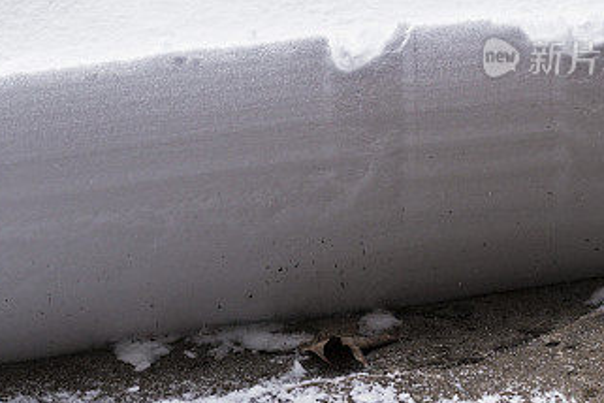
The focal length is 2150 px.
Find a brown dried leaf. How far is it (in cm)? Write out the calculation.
Pixel: (347, 349)
Edges: (302, 353), (397, 338)
Apparent size = sqrt((397 - 302)**2 + (353 - 338)**2) = 96 px
Actual size ~ 9.6 cm
Distance from the camera = focal length * actual size / apparent size = 2150 * 9.6 / 96 = 215.0 cm
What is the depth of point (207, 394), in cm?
207.4
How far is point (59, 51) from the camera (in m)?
2.073
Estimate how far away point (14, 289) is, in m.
2.101
